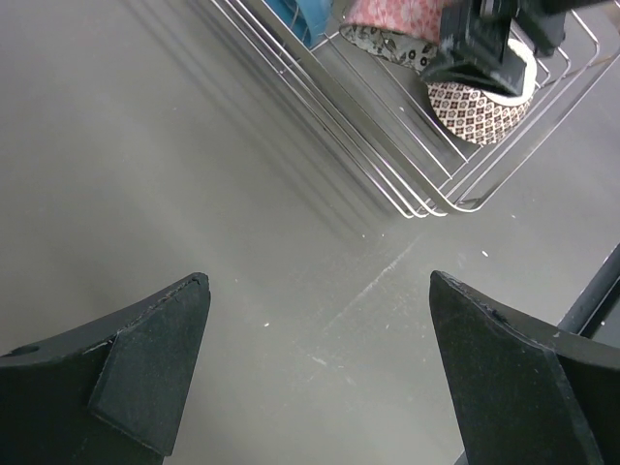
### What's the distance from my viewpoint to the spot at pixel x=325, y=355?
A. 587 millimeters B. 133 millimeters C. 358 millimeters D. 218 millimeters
C

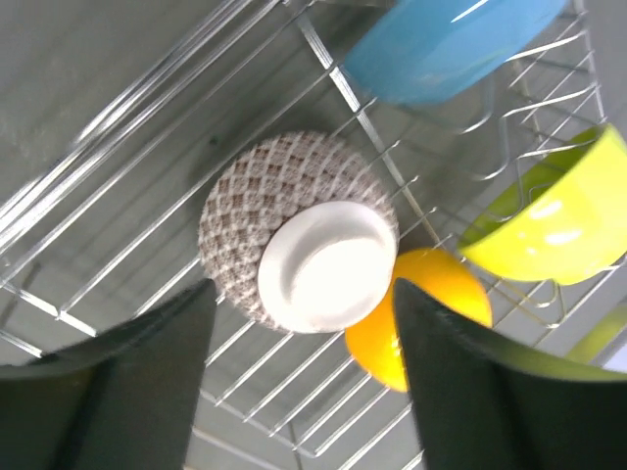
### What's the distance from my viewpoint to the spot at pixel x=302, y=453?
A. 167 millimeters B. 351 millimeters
B

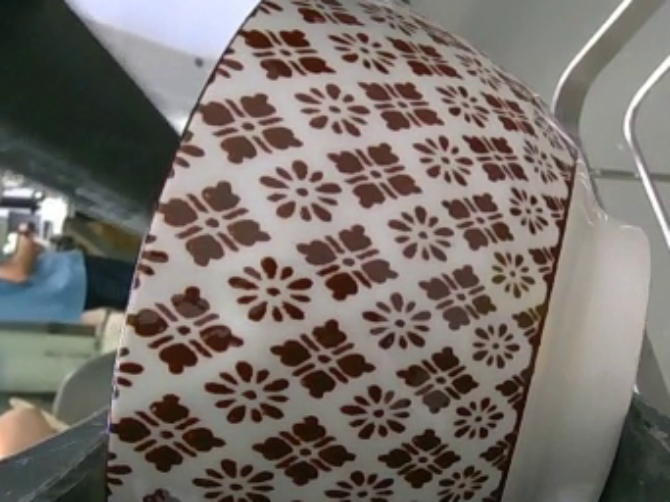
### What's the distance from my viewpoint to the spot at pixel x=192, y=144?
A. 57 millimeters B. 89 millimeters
B

